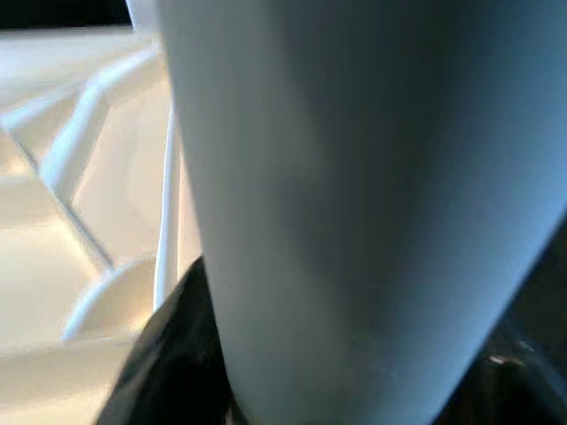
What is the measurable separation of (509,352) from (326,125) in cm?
5.0

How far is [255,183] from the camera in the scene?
0.155ft

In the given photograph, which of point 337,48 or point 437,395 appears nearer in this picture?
point 337,48

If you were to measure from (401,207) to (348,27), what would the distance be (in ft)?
0.073

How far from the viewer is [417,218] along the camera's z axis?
47mm

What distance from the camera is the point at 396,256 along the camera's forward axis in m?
0.049

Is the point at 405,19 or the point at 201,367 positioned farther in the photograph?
the point at 201,367

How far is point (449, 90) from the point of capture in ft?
0.129

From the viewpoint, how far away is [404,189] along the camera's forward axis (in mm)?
44

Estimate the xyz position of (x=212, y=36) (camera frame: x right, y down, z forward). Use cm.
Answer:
(-0.9, -2.1, 4.3)

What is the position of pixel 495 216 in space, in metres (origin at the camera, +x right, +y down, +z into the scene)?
(0.030, 0.001, 0.051)

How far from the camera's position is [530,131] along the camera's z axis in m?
0.045

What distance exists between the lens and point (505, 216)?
0.051m

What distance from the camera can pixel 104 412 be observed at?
0.179 ft

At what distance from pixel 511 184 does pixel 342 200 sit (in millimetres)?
24

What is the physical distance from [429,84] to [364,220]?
0.018 meters

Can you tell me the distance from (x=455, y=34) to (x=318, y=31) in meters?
0.014

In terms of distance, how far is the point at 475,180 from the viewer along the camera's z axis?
0.149 feet

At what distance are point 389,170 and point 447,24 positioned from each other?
0.054ft

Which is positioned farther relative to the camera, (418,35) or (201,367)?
(201,367)

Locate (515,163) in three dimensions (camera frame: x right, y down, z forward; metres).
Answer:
(0.031, -0.006, 0.047)
